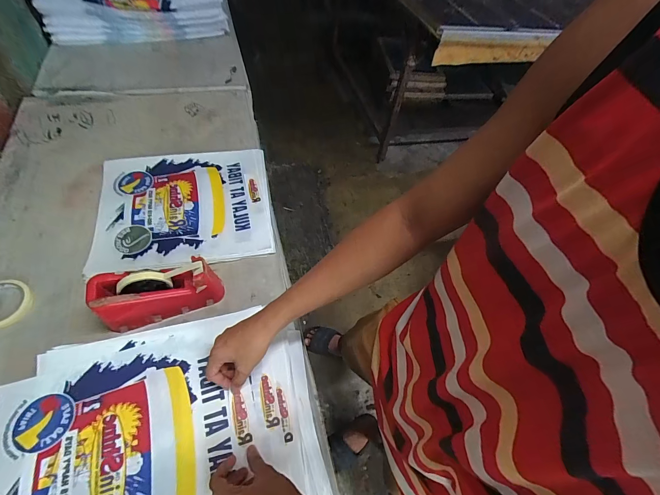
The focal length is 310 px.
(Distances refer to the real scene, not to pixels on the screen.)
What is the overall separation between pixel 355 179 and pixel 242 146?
3.908 ft

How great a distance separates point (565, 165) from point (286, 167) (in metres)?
1.989

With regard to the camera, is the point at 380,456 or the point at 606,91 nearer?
the point at 606,91

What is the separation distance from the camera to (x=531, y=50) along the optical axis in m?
1.266

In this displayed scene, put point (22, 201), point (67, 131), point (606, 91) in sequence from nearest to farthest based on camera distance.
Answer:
point (606, 91), point (22, 201), point (67, 131)

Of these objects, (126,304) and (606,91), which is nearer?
(606,91)

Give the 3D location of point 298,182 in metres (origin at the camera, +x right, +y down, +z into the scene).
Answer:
(-0.208, -0.431, 2.038)

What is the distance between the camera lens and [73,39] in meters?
1.209

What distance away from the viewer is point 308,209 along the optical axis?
1.855 meters

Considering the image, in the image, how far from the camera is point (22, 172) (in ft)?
2.582

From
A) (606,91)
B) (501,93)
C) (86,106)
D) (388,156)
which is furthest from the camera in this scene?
(501,93)

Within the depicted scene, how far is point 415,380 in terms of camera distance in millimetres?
427

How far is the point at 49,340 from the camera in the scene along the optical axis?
1.834 feet

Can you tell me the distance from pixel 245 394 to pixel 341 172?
167.4 cm

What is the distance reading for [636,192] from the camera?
0.612ft

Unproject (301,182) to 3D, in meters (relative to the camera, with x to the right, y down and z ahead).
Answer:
(-0.191, -0.435, 2.040)

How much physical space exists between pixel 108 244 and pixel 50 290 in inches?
5.29

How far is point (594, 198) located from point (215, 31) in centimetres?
163.6

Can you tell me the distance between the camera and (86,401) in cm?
48.1

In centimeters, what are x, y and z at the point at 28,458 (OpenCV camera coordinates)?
(-42.4, 29.6, 43.2)

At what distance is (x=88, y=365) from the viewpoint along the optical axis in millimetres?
502

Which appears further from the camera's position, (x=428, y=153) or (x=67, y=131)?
(x=428, y=153)

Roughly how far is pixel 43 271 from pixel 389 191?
168.6cm
